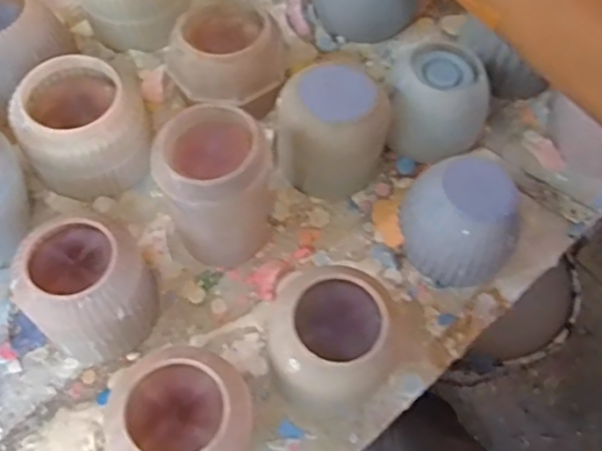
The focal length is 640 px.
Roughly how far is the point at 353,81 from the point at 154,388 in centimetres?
23.7

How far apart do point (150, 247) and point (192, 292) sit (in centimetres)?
4.6

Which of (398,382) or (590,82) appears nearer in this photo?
(590,82)

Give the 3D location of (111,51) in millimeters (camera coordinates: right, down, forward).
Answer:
(-164, -150, 550)

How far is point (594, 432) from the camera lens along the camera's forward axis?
1156mm

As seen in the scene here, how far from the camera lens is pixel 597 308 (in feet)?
4.270

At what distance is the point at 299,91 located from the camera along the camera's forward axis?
17.26 inches

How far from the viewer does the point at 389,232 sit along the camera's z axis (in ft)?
1.550

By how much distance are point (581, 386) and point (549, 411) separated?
0.083 metres

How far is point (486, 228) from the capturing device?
1.349 ft

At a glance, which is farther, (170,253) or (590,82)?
(170,253)

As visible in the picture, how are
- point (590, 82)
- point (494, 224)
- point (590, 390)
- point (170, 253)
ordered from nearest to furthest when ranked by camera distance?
1. point (590, 82)
2. point (494, 224)
3. point (170, 253)
4. point (590, 390)

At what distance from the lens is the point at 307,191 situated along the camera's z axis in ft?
1.584

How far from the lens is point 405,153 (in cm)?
50.7

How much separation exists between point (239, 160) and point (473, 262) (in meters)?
0.171

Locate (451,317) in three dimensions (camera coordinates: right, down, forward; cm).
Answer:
(10.5, 6.4, 44.6)

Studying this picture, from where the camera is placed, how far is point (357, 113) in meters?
0.432

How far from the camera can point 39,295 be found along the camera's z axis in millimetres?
357

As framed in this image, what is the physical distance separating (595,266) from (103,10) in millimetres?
1151

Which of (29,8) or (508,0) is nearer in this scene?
(508,0)

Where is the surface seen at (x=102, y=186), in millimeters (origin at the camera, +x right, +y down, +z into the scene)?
(-146, -29, 469)

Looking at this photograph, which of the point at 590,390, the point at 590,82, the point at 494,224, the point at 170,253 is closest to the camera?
the point at 590,82

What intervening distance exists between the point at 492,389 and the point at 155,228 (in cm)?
91.6
